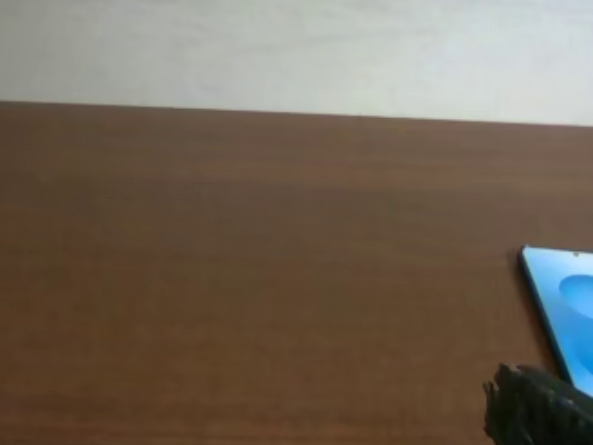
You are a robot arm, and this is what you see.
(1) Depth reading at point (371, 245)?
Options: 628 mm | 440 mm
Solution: 440 mm
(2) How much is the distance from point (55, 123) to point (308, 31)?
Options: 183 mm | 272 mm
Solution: 272 mm
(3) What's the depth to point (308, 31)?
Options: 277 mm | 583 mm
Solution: 583 mm
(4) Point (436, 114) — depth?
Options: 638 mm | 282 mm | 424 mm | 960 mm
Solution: 638 mm
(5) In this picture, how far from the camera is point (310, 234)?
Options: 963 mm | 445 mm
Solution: 445 mm
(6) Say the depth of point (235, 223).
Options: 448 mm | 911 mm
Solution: 448 mm
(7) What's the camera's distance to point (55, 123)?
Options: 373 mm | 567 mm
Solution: 567 mm
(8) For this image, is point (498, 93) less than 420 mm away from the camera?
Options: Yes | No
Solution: No
